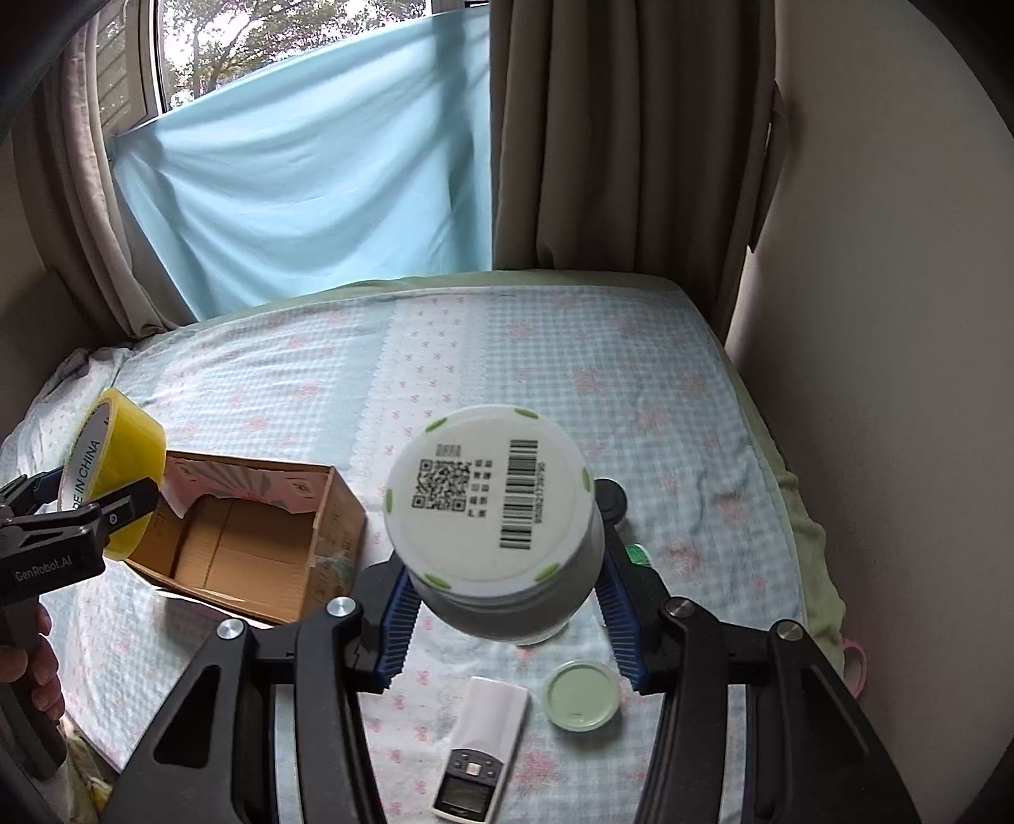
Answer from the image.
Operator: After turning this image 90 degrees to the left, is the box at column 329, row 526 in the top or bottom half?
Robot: Bottom
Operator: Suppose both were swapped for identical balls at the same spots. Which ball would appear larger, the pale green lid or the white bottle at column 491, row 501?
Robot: The white bottle
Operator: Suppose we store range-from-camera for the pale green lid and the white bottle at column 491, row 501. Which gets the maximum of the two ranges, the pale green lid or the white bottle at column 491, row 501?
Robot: The pale green lid
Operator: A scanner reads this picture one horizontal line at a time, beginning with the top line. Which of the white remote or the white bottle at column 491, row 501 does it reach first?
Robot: The white bottle
